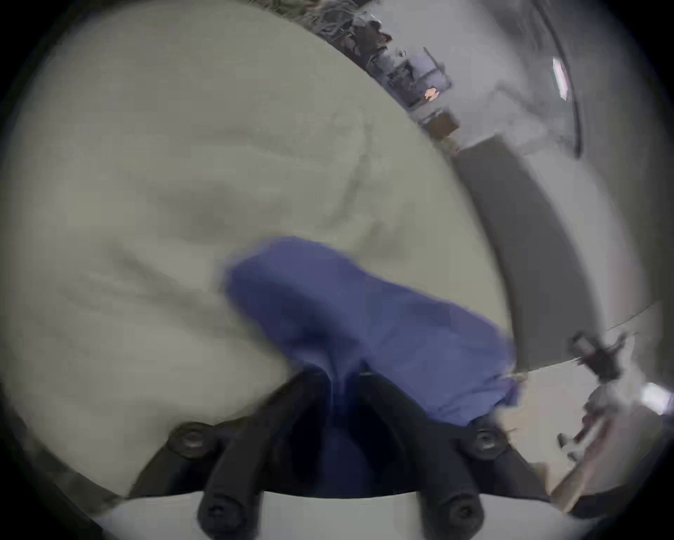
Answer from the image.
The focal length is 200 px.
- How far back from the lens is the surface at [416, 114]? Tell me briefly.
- The surface at [416, 114] sits 5.282 m from the camera.
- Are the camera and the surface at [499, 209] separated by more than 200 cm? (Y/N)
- N
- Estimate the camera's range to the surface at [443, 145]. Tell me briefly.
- From where the picture was taken, the surface at [443, 145] is about 3.570 m away.
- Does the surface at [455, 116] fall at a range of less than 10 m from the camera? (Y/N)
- Y
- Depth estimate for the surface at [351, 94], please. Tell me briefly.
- The depth of the surface at [351, 94] is 0.386 m.
